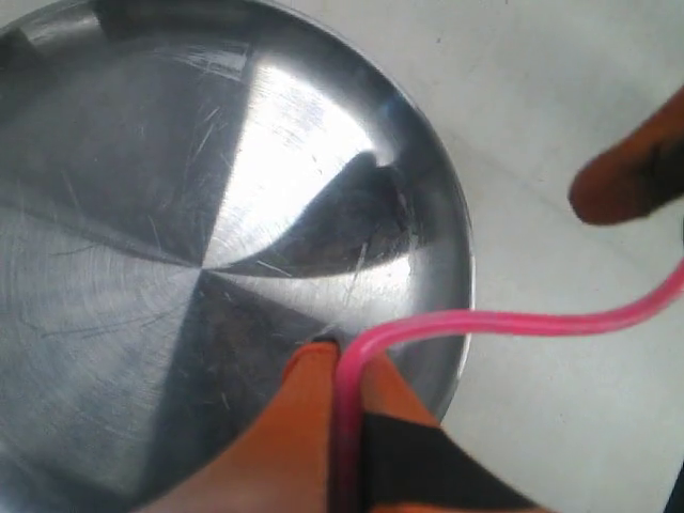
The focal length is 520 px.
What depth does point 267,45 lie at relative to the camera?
0.25 metres

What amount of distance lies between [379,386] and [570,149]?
243mm

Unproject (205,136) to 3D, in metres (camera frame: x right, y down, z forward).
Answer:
(-0.063, -0.045, 0.247)

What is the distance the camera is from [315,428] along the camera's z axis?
0.257 ft

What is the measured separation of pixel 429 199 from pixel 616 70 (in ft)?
0.47

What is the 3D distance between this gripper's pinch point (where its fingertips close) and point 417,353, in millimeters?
140

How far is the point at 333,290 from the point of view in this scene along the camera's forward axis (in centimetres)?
25.2

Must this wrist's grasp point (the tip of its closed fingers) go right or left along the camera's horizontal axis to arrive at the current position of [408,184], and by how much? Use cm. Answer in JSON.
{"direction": "right", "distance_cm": 3.2}

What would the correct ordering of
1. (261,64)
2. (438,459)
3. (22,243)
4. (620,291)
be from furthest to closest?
(620,291) → (261,64) → (22,243) → (438,459)

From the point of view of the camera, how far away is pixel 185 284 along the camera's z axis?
0.778 ft

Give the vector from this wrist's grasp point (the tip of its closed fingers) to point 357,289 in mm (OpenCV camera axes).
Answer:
(7, -4, 134)

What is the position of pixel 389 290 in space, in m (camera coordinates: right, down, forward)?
(0.024, 0.028, 0.257)

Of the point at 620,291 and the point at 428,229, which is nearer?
the point at 428,229

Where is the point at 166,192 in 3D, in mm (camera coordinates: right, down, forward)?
(-79, -18, 240)

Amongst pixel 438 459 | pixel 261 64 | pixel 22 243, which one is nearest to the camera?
pixel 438 459

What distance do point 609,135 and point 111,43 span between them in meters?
0.26

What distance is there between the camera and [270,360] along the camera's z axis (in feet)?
0.79

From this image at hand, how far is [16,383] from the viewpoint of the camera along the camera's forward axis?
21.7 cm

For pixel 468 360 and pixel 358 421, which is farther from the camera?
pixel 468 360

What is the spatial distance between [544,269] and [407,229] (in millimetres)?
79

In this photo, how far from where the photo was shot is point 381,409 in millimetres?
84

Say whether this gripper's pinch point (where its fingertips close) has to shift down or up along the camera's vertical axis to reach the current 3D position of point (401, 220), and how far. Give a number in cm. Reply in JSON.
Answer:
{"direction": "up", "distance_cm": 3.8}

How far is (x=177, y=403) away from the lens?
231mm

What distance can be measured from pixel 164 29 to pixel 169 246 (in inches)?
3.93

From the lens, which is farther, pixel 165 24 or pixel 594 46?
pixel 594 46

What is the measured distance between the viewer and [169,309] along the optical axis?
23.4 centimetres

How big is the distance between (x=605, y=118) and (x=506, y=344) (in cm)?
14.1
